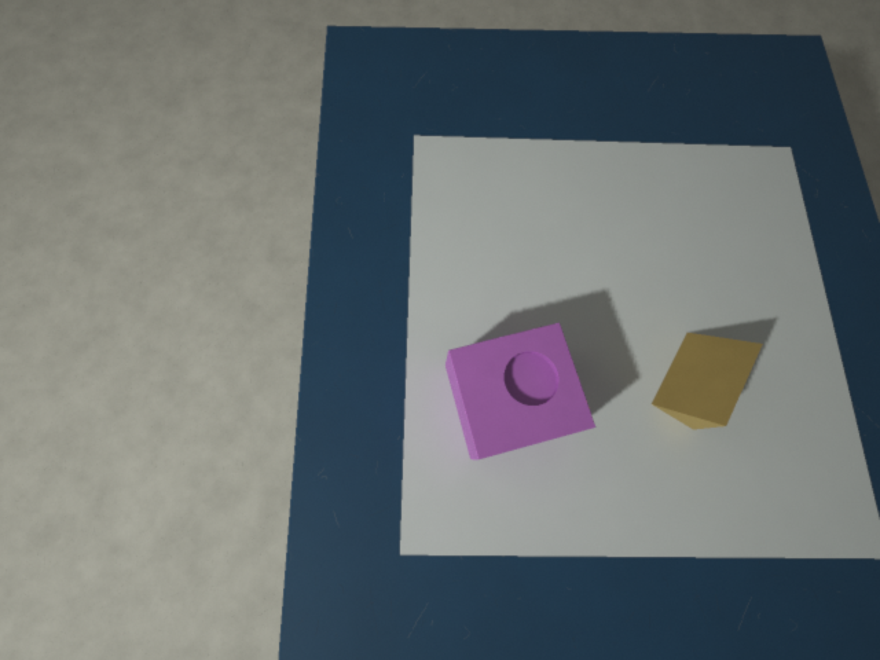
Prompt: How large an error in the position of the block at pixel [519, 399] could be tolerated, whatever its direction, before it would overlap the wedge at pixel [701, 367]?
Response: 72 millimeters

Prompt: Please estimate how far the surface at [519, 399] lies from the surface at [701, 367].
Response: 161 millimeters

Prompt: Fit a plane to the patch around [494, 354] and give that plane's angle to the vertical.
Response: 90 degrees

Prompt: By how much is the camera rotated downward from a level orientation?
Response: 74 degrees

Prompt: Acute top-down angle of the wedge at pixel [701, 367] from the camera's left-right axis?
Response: 57 degrees

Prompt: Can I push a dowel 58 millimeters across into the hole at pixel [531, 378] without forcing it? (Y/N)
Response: N

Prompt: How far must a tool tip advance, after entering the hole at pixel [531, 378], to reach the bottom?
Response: 7 millimeters

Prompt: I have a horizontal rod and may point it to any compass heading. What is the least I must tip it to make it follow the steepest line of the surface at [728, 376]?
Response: 48 degrees

